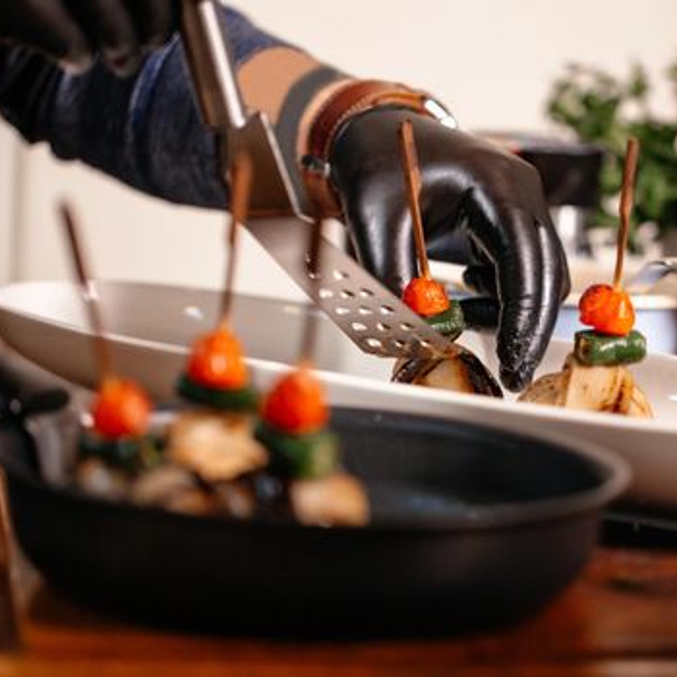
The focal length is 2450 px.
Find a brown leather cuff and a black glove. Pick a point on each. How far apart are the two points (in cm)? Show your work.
Brown leather cuff: at (339, 117), depth ≈ 131.1 cm
Black glove: at (447, 209), depth ≈ 120.2 cm
Offset across the image ≈ 8.0 cm
Depth offset = 131.1 − 120.2 = 10.9 cm
Total distance = √(offset across the image² + depth offset²) = √(8.0² + 10.9²) = 13.5 cm
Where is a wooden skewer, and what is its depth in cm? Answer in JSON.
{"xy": [88, 293], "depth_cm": 86.2}
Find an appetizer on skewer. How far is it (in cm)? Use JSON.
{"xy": [221, 380], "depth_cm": 86.1}
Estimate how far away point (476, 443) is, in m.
0.891
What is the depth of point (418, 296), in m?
1.087
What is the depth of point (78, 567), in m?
0.809
